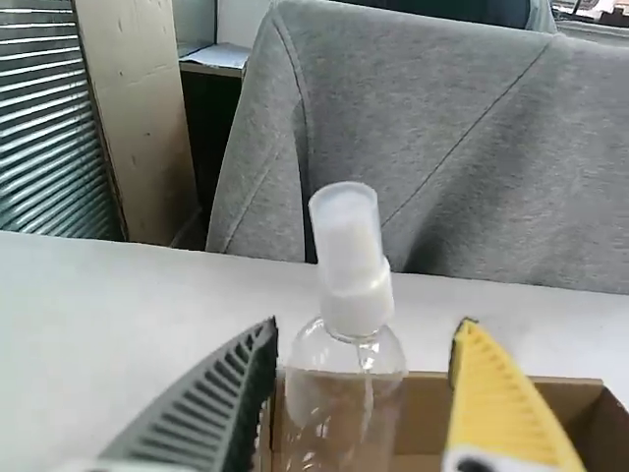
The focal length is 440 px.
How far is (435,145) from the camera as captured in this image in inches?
14.13

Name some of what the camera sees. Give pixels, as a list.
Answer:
- clear bottle (344, 378)

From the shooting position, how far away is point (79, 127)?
972 mm

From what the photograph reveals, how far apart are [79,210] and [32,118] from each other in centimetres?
23.3

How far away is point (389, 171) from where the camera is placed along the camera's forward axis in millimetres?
382

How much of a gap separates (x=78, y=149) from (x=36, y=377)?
840 millimetres

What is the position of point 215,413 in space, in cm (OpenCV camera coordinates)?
(-2.0, 3.5, 8.7)

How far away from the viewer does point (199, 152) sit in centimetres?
172.7

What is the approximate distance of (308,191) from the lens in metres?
0.414

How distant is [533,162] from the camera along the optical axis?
34.6 cm

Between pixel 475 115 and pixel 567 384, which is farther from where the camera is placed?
pixel 475 115

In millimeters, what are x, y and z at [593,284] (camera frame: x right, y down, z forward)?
(249, 43, 400)

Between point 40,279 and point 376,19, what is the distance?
323 millimetres

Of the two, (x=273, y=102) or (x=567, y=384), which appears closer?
(x=567, y=384)

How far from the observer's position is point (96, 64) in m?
0.992

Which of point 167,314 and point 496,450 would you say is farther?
point 167,314

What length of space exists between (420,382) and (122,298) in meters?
0.230

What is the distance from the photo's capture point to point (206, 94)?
64.05 inches
